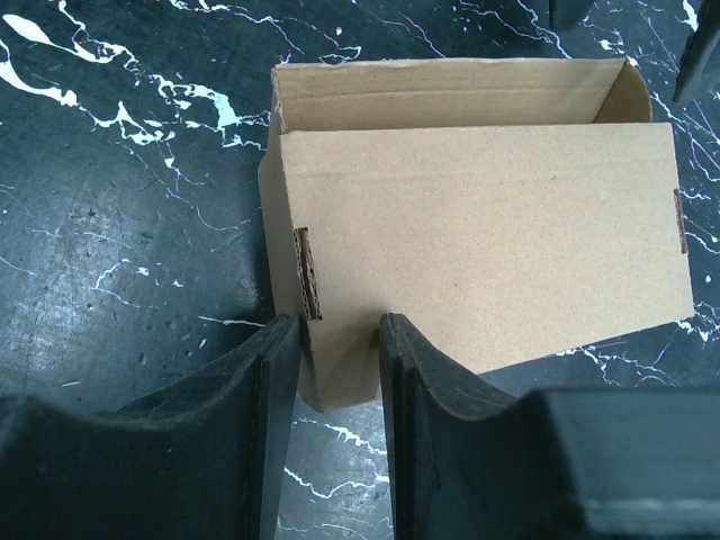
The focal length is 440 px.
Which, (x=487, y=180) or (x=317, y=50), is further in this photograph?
(x=317, y=50)

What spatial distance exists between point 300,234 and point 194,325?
0.069 metres

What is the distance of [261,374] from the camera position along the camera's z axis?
0.097 m

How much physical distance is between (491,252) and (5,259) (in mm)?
175

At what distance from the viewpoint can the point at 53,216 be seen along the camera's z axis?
161 millimetres

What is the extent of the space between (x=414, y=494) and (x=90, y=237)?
0.489 ft

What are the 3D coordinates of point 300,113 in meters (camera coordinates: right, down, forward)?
(-0.022, -0.058, 0.160)

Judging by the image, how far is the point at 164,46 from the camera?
0.576 feet

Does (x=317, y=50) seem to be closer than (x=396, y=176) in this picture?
No

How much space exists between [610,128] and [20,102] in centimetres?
23.1

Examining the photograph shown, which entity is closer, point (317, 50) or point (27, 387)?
point (27, 387)

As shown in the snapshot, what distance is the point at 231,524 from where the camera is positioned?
0.257 ft

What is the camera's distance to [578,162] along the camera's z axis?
0.180 meters

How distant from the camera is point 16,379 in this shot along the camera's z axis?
0.156 m

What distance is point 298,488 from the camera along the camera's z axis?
0.621 feet

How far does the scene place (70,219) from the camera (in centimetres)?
16.3

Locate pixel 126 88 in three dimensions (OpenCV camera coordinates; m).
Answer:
(-0.091, -0.072, 0.171)

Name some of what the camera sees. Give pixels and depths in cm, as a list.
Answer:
- box [484, 235]: 16.3 cm
